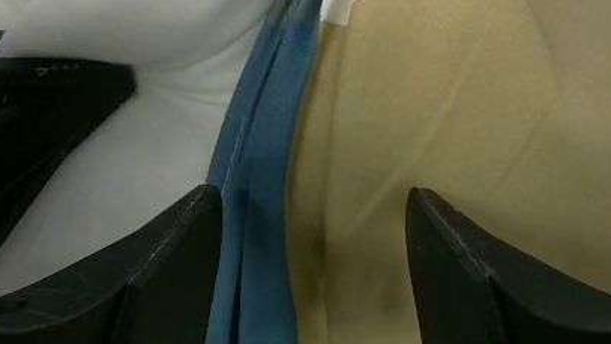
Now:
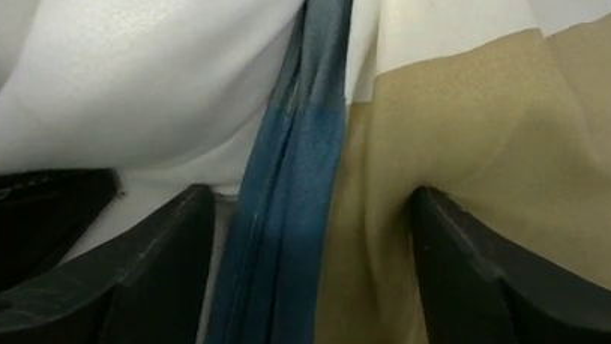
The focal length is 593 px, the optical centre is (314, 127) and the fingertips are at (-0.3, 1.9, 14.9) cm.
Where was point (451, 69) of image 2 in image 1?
[419, 3]
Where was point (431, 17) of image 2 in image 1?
out of view
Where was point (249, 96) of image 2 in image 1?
[247, 10]
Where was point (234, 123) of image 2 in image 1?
[234, 34]
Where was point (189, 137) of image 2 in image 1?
[195, 43]
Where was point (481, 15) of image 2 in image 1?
out of view
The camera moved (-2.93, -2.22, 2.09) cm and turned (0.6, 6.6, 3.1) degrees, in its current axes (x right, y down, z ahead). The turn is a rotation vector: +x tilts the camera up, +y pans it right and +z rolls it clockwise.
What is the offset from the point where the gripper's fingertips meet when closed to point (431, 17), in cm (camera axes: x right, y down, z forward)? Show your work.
Match in image 1: out of view, so can't triangulate
Depth ≈ 14.0 cm
Right of the camera = (x − centre x) × depth / focal length = (431 − 314) × 14.0 / 593 = 2.8 cm
Down from the camera = (y − centre y) × depth / focal length = (17 − 127) × 14.0 / 593 = -2.6 cm
Offset = (right, down, depth) − fingertips = (2.8, -2.6, 14.0) − (-0.3, 1.9, 14.9) = (3.1, -4.5, -0.9) cm
If I closed now, would that point be between the fingertips? no
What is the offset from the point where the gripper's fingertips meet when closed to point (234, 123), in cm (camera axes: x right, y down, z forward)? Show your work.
Match in image 1: (234, 34)
Lens distortion: small
Corrected for the turn = (234, 34) rotated by (-0.6, -6.6, -3.1) degrees = (158, 45)
Parallax in y = 45 − 123 = -78 px
Pixels from centre = 45 − 127 = -82 px
Depth = (focal length × move down − pixels from centre × move ahead) / parallax = (593 × (-2.22) − (-82) × 2.09) / (-78) = (-1316.46 − (-171.38)) / (-78) = -1145.08 / (-78) = 14.7 cm
Right of the camera = (x − centre x) × depth / focal length = (234 − 314) × 14.7 / 593 = -2.0 cm
Down from the camera = (y − centre y) × depth / focal length = (123 − 127) × 14.7 / 593 = -0.1 cm
Offset = (right, down, depth) − fingertips = (-2.0, -0.1, 14.7) − (-0.3, 1.9, 14.9) = (-1.7, -2.0, -0.2) cm
If I closed now, would that point be between the fingertips? maybe
